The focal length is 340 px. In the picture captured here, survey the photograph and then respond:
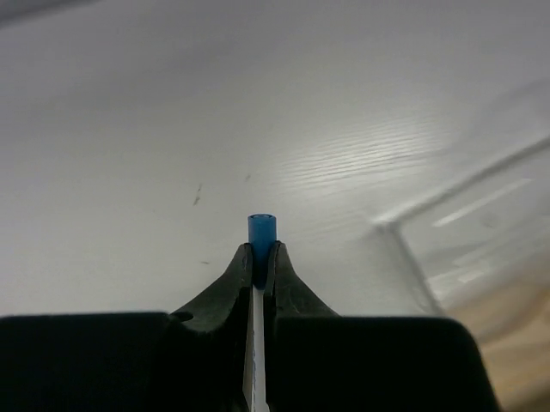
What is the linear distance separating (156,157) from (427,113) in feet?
0.685

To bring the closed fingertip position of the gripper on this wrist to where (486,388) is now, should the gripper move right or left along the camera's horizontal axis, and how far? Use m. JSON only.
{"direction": "right", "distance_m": 0.024}

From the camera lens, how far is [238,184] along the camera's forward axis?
10.24 inches

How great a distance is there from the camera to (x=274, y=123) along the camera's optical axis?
26.0 cm

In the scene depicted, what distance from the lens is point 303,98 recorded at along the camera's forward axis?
0.259 m

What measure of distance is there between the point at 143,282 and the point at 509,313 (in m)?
0.268

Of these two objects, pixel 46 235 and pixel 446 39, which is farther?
pixel 46 235

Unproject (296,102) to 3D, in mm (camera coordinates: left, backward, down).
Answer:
(-15, -259, -81)

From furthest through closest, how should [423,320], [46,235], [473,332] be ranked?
[46,235], [473,332], [423,320]

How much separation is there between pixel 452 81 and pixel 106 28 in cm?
27.6

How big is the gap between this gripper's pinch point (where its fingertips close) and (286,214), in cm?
10.9

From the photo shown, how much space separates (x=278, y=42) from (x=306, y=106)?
56 millimetres

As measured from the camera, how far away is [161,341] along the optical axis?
34mm

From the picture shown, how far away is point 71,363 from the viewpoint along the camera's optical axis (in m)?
0.031

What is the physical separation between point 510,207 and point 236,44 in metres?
0.239

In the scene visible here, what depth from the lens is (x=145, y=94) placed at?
0.269m

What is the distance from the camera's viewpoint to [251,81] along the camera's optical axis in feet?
0.861

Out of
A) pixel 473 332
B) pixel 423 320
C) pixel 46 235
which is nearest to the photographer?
pixel 423 320

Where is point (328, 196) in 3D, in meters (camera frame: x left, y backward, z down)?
(-0.039, -0.254, -0.009)

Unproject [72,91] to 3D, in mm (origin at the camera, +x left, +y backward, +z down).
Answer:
(167, -275, -96)

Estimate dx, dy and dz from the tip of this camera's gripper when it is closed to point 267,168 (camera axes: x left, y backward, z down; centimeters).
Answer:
(0.2, -11.0, -4.9)

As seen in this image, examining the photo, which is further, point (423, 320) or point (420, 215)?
point (420, 215)

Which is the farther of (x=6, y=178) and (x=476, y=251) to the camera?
(x=6, y=178)

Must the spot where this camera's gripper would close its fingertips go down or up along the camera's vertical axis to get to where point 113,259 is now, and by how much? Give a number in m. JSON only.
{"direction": "down", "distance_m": 0.021}

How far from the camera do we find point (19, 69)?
0.280 meters

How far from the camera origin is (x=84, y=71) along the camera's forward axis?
10.82 inches

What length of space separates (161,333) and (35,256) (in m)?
0.302
